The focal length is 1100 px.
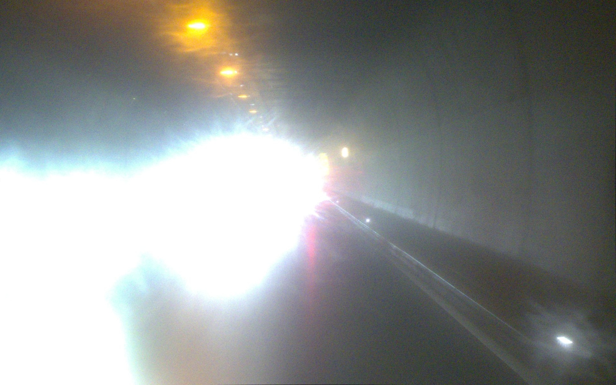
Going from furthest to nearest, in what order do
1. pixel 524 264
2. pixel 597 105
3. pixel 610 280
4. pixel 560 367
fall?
1. pixel 524 264
2. pixel 597 105
3. pixel 610 280
4. pixel 560 367

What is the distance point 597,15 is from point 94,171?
6.98 metres

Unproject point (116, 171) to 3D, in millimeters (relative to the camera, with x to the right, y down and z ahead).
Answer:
(-2618, -232, 15181)

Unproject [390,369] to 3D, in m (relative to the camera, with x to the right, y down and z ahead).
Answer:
(0.67, 1.41, 8.66)

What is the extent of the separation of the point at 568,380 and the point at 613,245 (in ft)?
13.7

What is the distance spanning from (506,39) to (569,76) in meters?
3.50

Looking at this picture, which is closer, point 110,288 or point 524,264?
point 110,288

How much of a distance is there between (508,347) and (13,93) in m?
18.5

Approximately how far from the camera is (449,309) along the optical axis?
12.8 meters

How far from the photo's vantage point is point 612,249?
12.3m

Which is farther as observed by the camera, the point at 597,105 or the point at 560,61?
the point at 560,61

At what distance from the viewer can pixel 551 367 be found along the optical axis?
8.52m

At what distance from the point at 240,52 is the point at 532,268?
1683 centimetres

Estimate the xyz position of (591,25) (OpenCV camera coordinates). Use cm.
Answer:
(333, -189, 1280)

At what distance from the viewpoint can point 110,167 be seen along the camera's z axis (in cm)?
1518

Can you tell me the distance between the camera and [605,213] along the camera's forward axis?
40.7 feet

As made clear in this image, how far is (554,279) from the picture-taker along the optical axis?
14236 mm

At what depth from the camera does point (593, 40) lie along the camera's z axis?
40.9 ft

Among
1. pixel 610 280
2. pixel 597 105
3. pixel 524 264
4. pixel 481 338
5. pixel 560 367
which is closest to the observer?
pixel 560 367

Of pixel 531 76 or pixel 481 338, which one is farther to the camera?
pixel 531 76

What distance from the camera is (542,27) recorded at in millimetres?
15349

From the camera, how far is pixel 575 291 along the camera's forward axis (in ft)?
41.9

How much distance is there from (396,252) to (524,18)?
6868 millimetres
